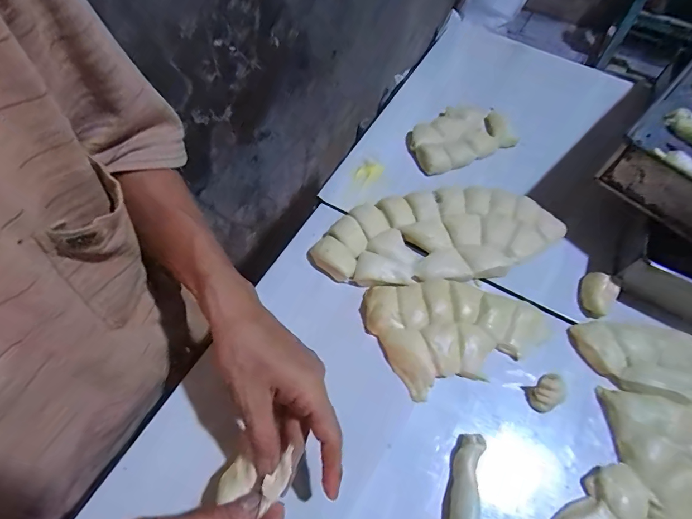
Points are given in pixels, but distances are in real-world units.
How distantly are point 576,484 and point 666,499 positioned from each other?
0.226 feet

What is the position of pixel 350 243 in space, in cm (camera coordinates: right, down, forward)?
(0.5, -1.8, 41.4)

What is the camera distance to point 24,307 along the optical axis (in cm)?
22.4

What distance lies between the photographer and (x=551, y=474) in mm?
328

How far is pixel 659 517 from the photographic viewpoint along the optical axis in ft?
1.008

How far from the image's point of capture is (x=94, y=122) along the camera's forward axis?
0.291m

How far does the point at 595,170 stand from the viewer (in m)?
0.421

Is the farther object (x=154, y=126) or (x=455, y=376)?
(x=455, y=376)

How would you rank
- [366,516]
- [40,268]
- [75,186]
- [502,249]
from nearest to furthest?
[40,268] → [75,186] → [366,516] → [502,249]

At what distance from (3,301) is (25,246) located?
33mm

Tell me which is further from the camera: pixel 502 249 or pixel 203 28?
pixel 203 28

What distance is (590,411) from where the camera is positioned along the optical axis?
356 millimetres

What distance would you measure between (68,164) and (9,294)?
0.093 metres

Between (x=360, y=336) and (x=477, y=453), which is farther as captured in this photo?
(x=360, y=336)

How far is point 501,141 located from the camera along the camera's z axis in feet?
1.692

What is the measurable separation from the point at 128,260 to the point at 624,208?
50.2 cm

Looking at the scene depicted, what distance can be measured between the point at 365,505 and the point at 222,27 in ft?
2.413

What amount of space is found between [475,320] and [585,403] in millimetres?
124

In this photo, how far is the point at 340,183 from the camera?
46.4cm

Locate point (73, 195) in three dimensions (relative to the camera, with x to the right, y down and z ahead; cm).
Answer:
(-18.9, -4.4, 26.4)

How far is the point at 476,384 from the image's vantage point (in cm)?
36.2

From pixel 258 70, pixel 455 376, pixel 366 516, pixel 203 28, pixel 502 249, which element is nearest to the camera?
pixel 366 516

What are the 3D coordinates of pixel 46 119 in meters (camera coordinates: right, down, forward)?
(-0.185, -0.086, 0.235)
